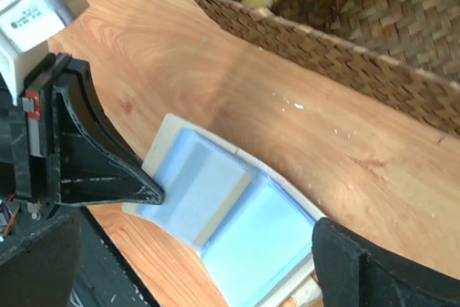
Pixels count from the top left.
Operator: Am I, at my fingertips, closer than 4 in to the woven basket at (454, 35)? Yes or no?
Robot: no
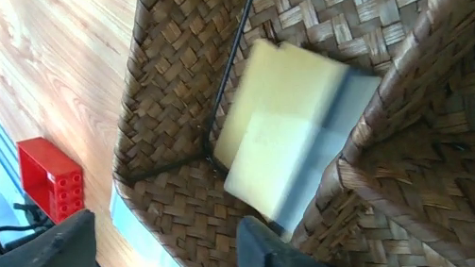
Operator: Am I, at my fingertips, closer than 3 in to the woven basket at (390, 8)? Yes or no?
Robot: no
